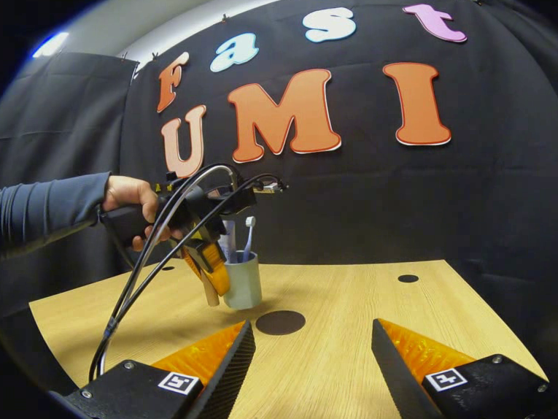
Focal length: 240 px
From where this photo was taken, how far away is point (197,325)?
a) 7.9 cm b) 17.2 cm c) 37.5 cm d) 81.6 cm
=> c) 37.5 cm
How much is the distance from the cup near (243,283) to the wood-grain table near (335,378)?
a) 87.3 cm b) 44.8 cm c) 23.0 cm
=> c) 23.0 cm
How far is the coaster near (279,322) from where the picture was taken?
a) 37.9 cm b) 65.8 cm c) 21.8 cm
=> a) 37.9 cm
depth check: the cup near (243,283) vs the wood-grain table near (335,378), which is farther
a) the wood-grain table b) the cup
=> b) the cup
